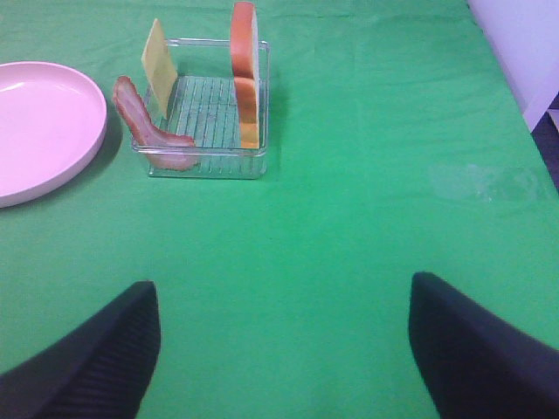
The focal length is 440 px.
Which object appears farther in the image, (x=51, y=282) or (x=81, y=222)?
(x=81, y=222)

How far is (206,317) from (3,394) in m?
0.30

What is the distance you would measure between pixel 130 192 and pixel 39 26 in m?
0.34

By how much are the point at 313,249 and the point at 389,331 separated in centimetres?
9.7

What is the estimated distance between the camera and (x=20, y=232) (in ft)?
1.34

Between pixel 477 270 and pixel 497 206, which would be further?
pixel 497 206

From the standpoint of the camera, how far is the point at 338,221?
429mm

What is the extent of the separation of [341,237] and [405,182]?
0.339ft

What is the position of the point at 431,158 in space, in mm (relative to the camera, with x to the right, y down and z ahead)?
(169, -39, 486)

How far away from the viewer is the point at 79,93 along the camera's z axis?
0.51 metres

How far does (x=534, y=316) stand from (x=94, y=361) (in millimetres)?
391

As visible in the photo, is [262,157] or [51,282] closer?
[51,282]

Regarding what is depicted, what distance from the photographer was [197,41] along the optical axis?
536 mm

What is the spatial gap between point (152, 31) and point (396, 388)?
0.43m

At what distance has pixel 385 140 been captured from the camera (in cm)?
50.3

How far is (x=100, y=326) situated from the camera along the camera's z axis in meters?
0.09

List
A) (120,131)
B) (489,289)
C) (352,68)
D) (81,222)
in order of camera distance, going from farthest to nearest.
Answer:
1. (352,68)
2. (120,131)
3. (81,222)
4. (489,289)

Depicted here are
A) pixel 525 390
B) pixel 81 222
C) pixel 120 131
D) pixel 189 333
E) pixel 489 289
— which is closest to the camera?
pixel 525 390

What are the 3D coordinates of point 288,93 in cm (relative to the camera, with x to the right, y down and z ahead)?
(1.1, -12.6, 54.8)

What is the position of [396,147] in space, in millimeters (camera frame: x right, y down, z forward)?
(132, -52, 495)

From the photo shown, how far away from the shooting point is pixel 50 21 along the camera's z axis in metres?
0.63

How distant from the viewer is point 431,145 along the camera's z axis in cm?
50.0

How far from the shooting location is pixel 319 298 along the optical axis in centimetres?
37.8
